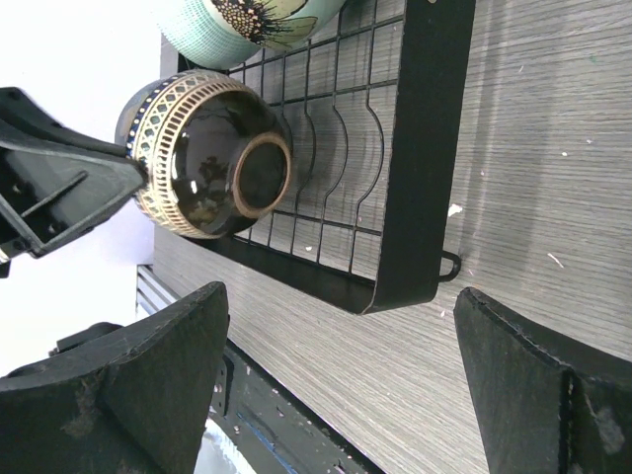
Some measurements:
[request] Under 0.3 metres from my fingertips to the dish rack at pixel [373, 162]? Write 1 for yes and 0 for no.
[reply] 1
